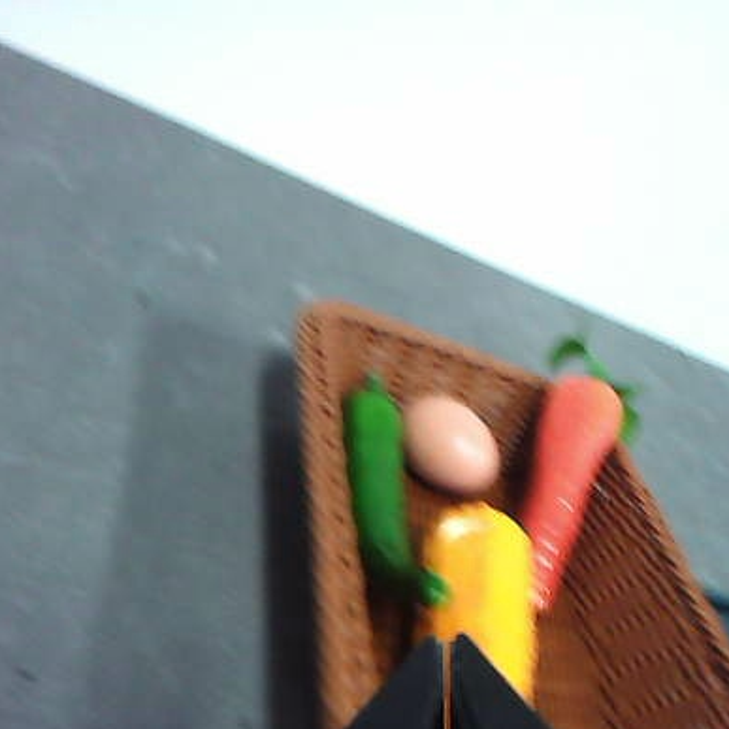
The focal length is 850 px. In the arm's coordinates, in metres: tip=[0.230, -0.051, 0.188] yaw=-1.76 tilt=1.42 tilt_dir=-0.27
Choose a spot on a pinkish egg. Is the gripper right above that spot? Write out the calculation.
Pinkish egg: pixel (453, 441)
Spot straight below the gripper: below the picture
Offset right in the picture: about 0.059 m
Offset up in the picture: about 0.279 m
Picture right, in the arm's axes = (cos(yaw), sin(yaw)) = (cos(-1.76), sin(-1.76)) = (-0.188, -0.982)
Picture up, in the arm's axes = (-sin(yaw), cos(yaw)) = (0.982, -0.188)
Move = offset right * picture right + offset up * picture up = 0.059 * (-0.188, -0.982) + 0.279 * (0.982, -0.188) = (0.263, -0.110) m
Target = tip + move = (0.230, -0.051) + (0.263, -0.110) = (0.493, -0.161) m
Length of the move = sqrt(0.263^2 + (-0.110)^2) = 0.285 m
Lined up (within 0.02 m)? 0.285 >= 0.02, so no
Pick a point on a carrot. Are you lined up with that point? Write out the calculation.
Carrot: pixel (567, 454)
Spot straight below the gripper: below the picture
Offset right in the picture: about 0.117 m
Offset up in the picture: about 0.287 m
Picture right, in the arm's axes = (cos(yaw), sin(yaw)) = (cos(-1.76), sin(-1.76)) = (-0.188, -0.982)
Picture up, in the arm's axes = (-sin(yaw), cos(yaw)) = (0.982, -0.188)
Move = offset right * picture right + offset up * picture up = 0.117 * (-0.188, -0.982) + 0.287 * (0.982, -0.188) = (0.260, -0.169) m
Target = tip + move = (0.230, -0.051) + (0.260, -0.169) = (0.490, -0.220) m
Length of the move = sqrt(0.260^2 + (-0.169)^2) = 0.310 m
Lined up (within 0.02 m)? 0.310 >= 0.02, so no
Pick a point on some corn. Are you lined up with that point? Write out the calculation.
Corn: pixel (483, 588)
Spot straight below the gripper: below the picture
Offset right in the picture: about 0.069 m
Offset up in the picture: about 0.167 m
Picture right, in the arm's axes = (cos(yaw), sin(yaw)) = (cos(-1.76), sin(-1.76)) = (-0.188, -0.982)
Picture up, in the arm's axes = (-sin(yaw), cos(yaw)) = (0.982, -0.188)
Move = offset right * picture right + offset up * picture up = 0.069 * (-0.188, -0.982) + 0.167 * (0.982, -0.188) = (0.151, -0.099) m
Target = tip + move = (0.230, -0.051) + (0.151, -0.099) = (0.381, -0.150) m
Length of the move = sqrt(0.151^2 + (-0.099)^2) = 0.181 m
Lined up (within 0.02 m)? 0.181 >= 0.02, so no
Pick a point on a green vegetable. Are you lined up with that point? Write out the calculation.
Green vegetable: pixel (379, 488)
Spot straight below the gripper: below the picture
Offset right in the picture: about 0.027 m
Offset up in the picture: about 0.228 m
Picture right, in the arm's axes = (cos(yaw), sin(yaw)) = (cos(-1.76), sin(-1.76)) = (-0.188, -0.982)
Picture up, in the arm's axes = (-sin(yaw), cos(yaw)) = (0.982, -0.188)
Move = offset right * picture right + offset up * picture up = 0.027 * (-0.188, -0.982) + 0.228 * (0.982, -0.188) = (0.219, -0.069) m
Target = tip + move = (0.230, -0.051) + (0.219, -0.069) = (0.449, -0.120) m
Length of the move = sqrt(0.219^2 + (-0.069)^2) = 0.230 m
Lined up (within 0.02 m)? 0.230 >= 0.02, so no
